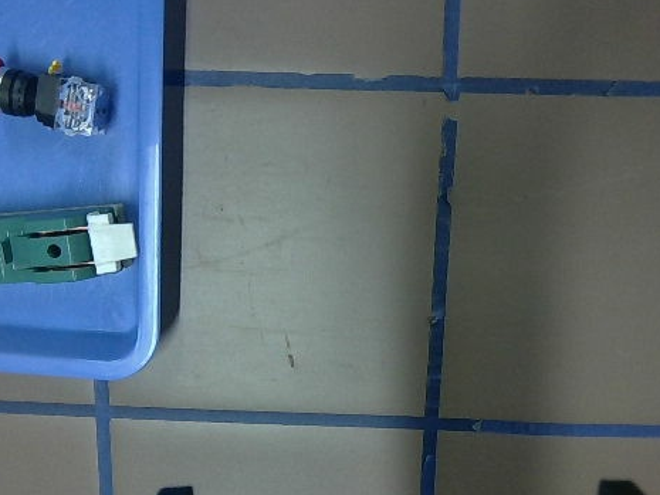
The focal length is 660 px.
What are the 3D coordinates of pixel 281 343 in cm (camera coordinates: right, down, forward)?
(-3.4, 6.9, 46.7)

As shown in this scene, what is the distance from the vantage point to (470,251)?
0.448 m

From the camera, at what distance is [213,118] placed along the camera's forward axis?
1.442 feet

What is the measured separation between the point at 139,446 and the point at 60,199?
0.188m

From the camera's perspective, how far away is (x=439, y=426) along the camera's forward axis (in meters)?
0.473

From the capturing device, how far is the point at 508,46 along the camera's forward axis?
422 millimetres

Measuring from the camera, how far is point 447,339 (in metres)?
0.461

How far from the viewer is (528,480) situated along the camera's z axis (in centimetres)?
47.8

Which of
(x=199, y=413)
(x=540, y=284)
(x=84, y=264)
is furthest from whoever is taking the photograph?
(x=199, y=413)

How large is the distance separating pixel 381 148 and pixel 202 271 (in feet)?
0.491

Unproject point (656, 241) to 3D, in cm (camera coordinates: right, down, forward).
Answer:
(22.0, -0.4, 44.1)

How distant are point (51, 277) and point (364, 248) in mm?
203

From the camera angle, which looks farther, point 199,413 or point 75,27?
point 199,413

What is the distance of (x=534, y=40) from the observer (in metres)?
0.421

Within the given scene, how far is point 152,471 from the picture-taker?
490mm

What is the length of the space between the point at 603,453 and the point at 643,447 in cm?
2.9

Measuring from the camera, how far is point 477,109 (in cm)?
43.0

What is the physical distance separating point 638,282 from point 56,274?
0.385m

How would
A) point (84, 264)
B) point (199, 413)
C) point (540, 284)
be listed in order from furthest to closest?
point (199, 413) → point (540, 284) → point (84, 264)

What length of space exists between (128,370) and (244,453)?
0.108 metres

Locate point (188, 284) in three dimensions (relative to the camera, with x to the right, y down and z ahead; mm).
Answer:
(-99, 26, 462)

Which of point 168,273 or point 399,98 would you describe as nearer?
point 399,98
